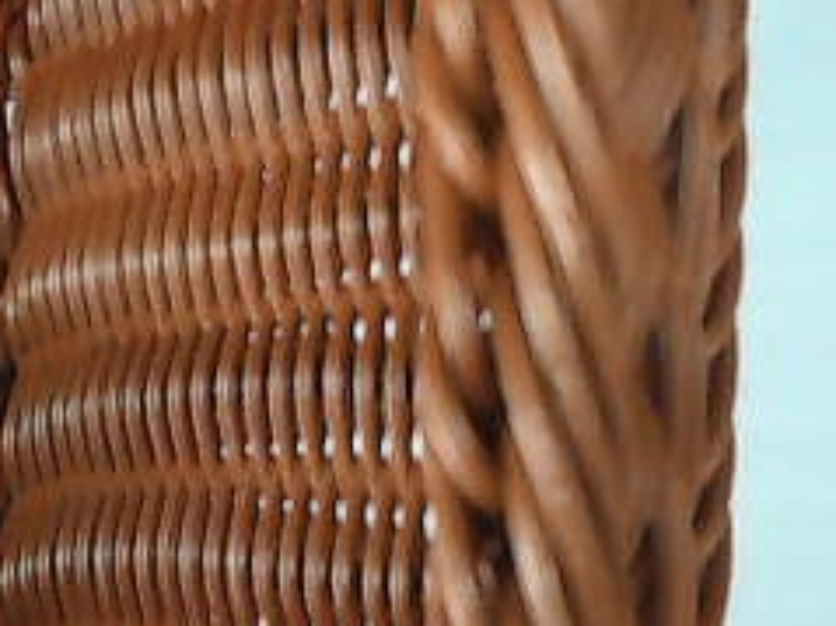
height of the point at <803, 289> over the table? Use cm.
It's 0.0 cm up.

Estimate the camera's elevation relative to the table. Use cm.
It's 30.1 cm up.

